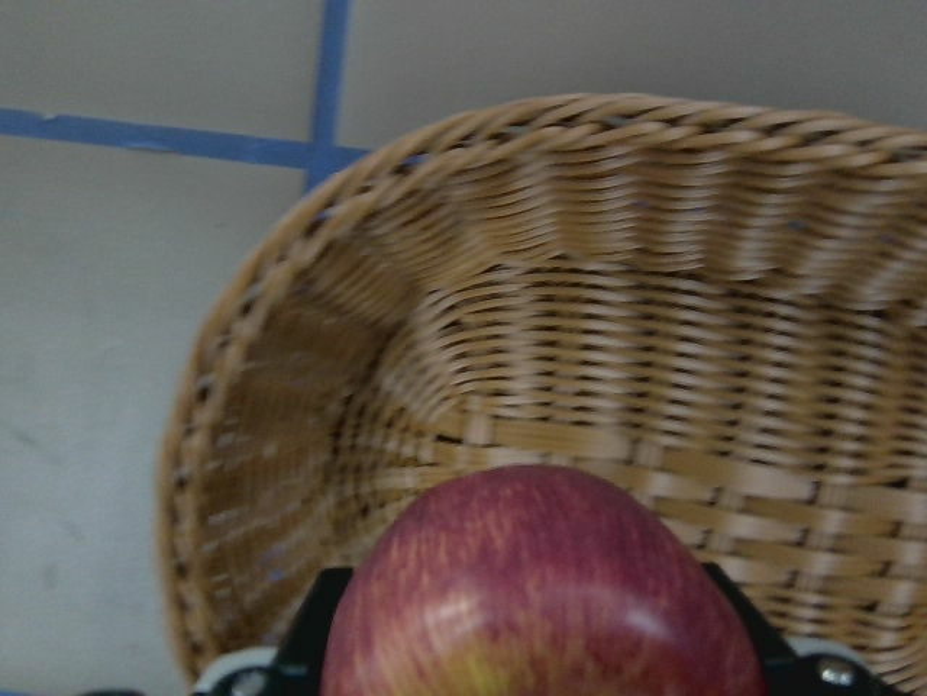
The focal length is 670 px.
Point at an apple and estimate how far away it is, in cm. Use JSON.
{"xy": [523, 580], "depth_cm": 10.7}
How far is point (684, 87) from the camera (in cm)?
24.5
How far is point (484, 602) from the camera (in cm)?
10.5
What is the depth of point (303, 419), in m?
0.23
